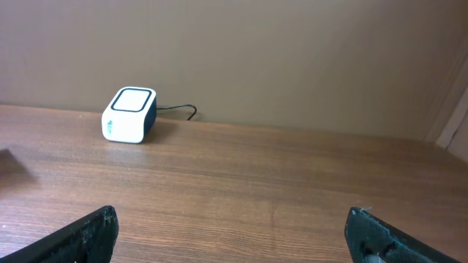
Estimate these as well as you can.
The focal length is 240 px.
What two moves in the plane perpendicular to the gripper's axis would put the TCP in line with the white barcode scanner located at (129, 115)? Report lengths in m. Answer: left: 0.214 m and down: 0.103 m
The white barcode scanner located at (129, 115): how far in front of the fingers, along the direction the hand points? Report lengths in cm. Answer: roughly 38.2 cm
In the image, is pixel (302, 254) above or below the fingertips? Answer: below
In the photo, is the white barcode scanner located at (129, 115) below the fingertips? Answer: no
